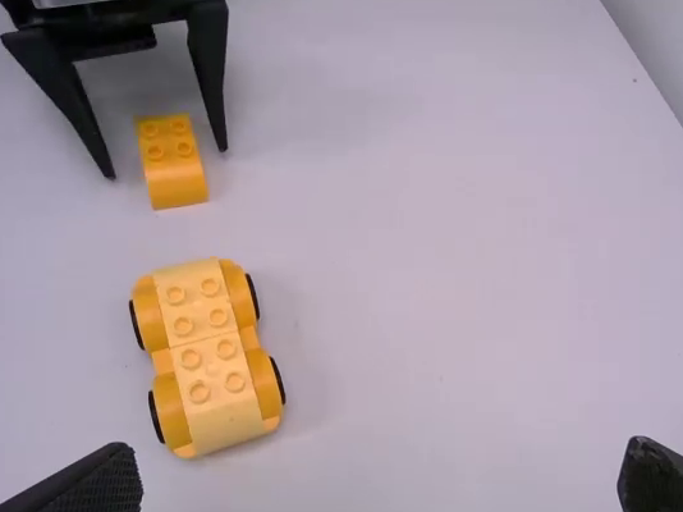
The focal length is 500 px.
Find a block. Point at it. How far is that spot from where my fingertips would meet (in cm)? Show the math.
Where the fingertips would meet: pixel (378, 468), depth ≈ 9.5 cm
Block: pixel (173, 167), depth ≈ 28.3 cm
Forward = object depth - fingertip depth = 28.3 - 9.5 = 18.8 cm
Right of the fingertips ≈ -11.5 cm
Down from the fingertips ≈ -10.2 cm
Distance = √(forward² + right² + down²) = √(18.8² + (-11.5)² + (-10.2)²) = 24.3 cm
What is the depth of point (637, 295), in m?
0.354
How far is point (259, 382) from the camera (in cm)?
23.8
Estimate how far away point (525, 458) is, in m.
0.287
